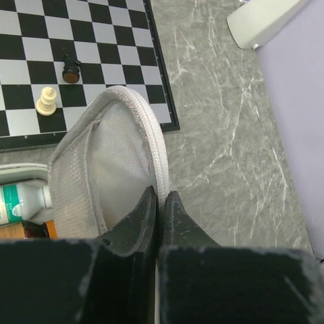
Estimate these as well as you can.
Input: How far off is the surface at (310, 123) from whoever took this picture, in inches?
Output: Depth: 24.3 inches.
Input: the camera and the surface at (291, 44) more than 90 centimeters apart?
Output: No.
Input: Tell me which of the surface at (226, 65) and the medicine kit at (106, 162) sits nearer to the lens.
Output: That would be the medicine kit at (106, 162).
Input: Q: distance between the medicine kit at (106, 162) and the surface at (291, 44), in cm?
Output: I get 61.7 centimeters.
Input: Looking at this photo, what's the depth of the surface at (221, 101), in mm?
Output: Depth: 571 millimeters.
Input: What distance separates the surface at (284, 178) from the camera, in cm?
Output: About 62.5 centimeters.
